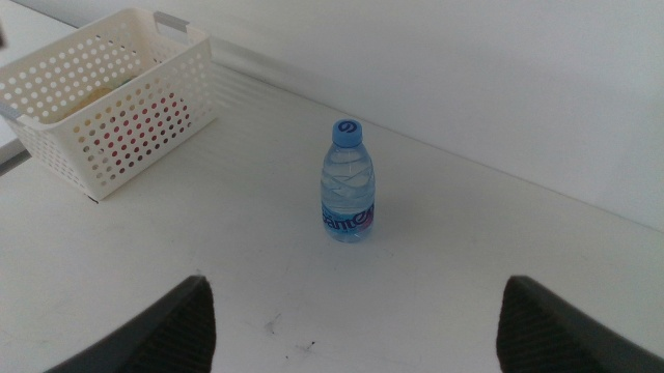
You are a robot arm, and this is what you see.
What distance is the dustbin at 104,98 from the camera at? (in millimetres) -> Estimated at 560 mm.
Say the depth of the surface at 294,309. (in millimetres) -> The camera is 533 mm from the surface at 294,309.
Estimate the distance from the camera to the surface at 603,200. (in millimetres) -> Approximately 622 mm.
From this vantage point, how far off is the surface at 434,192? (in millimetres) -> 657 mm from the camera.
What depth does the camera see the surface at 458,296 at? (in millimetres) -> The depth is 542 mm.
Guess how far the surface at 543,167 is from the lens. (in millimetres) -> Close to 643 mm.
How far apart are the surface at 543,167 and the dustbin at 104,98 in real space, point to point? (in millimetres) -> The distance is about 569 mm.
